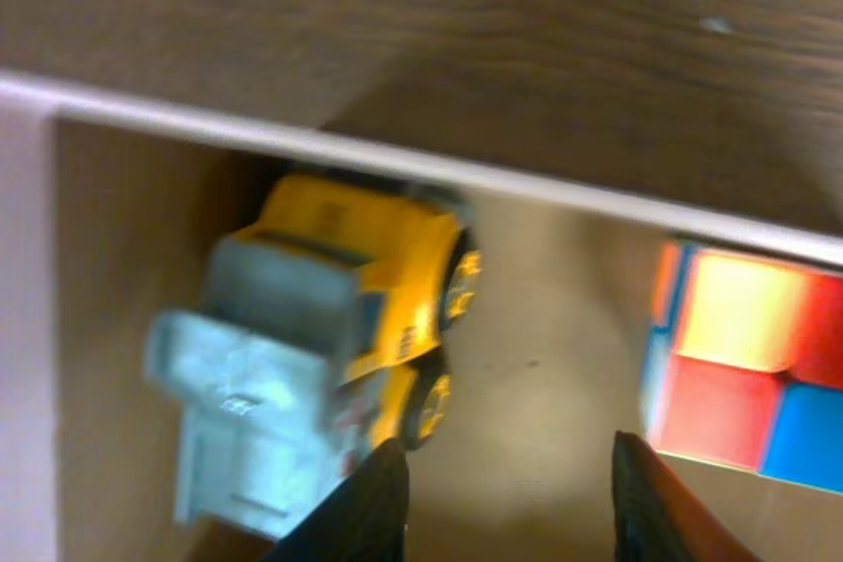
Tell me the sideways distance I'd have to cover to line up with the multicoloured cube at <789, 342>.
About 6.5 cm right, I think.
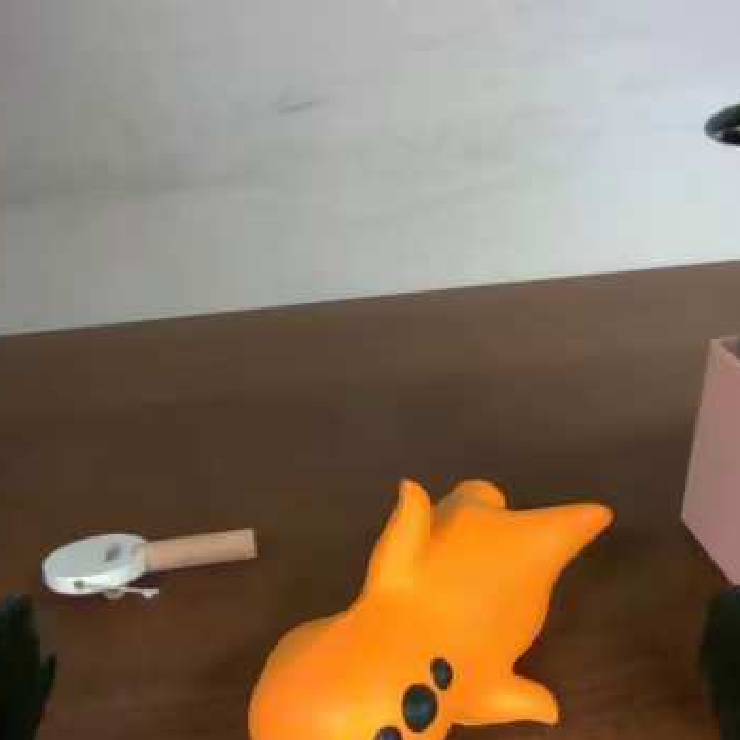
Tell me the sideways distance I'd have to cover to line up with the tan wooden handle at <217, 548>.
About 8.1 cm left, I think.
